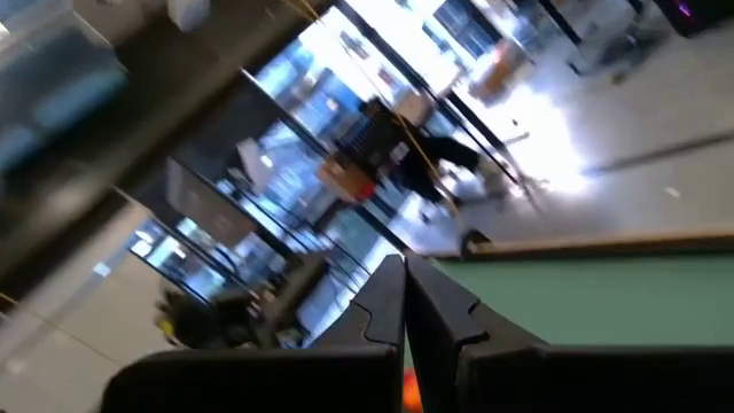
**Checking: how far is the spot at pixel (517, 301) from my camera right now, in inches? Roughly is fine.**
21

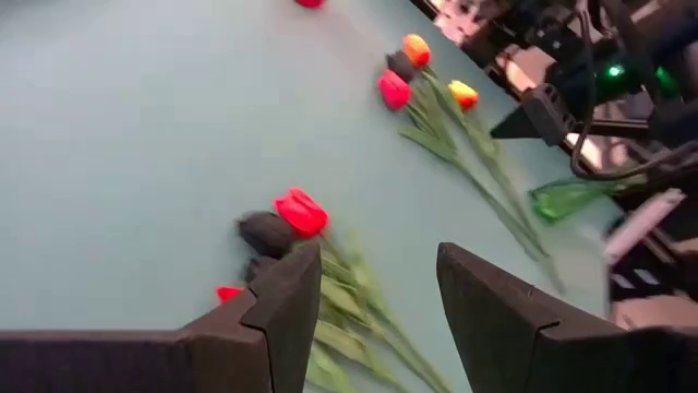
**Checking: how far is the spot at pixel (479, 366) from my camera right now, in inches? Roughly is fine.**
3

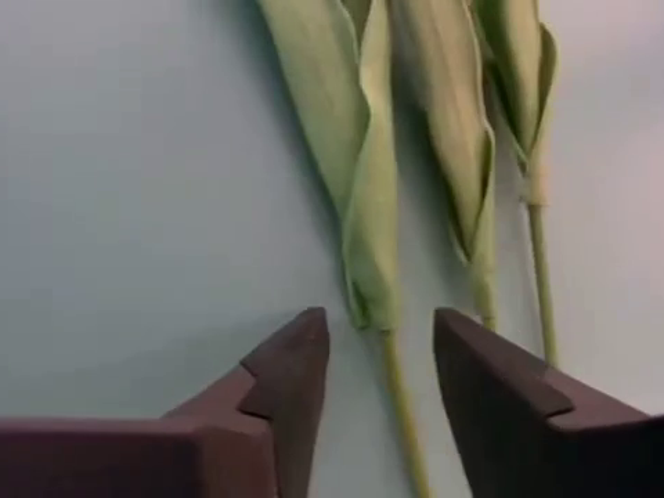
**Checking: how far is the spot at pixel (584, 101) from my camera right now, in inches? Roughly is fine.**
6

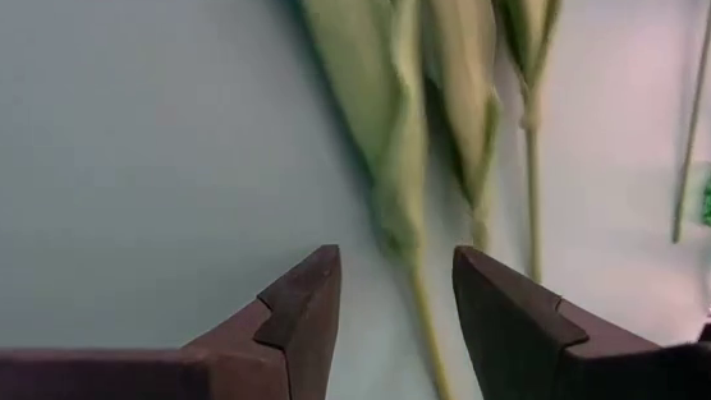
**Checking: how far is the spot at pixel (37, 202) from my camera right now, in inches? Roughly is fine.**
3

